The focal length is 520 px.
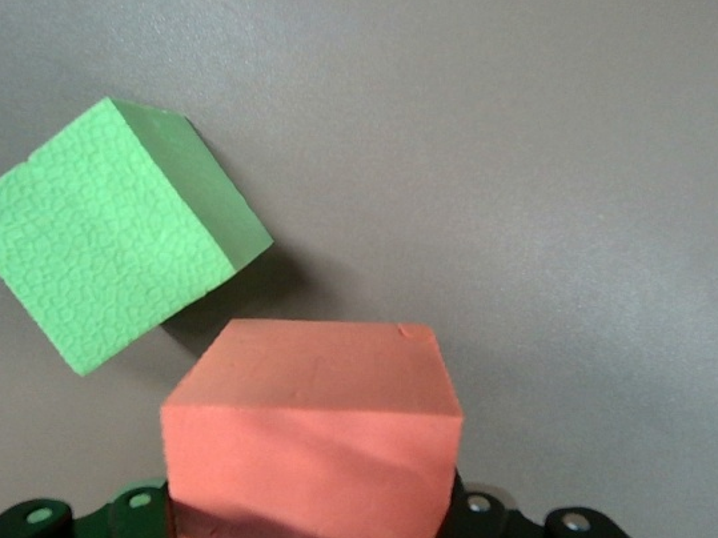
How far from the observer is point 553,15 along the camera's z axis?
0.19 metres

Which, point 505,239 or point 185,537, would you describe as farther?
point 505,239

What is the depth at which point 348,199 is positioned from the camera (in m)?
0.20

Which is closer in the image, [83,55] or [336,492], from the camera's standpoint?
[336,492]

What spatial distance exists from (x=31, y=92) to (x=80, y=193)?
0.08 m

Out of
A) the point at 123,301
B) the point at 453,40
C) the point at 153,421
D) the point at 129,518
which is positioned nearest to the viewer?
the point at 129,518

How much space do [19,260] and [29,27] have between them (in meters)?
0.10

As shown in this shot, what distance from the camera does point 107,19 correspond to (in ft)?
0.64

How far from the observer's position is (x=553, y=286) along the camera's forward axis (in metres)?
0.21

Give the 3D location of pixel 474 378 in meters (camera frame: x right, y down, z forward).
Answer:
(0.049, 0.046, 0.217)

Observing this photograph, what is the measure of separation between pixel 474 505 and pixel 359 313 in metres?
0.11

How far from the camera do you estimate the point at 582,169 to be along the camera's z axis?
20.3cm

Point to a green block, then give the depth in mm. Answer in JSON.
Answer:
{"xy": [107, 249], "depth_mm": 149}

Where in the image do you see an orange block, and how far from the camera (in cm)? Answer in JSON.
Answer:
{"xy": [312, 470], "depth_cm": 10.8}

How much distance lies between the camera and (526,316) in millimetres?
212

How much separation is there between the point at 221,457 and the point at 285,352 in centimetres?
3.3

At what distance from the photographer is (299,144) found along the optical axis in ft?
0.66

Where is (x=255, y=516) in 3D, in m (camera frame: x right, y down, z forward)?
(-0.023, 0.054, 0.111)

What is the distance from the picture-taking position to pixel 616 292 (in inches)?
8.29
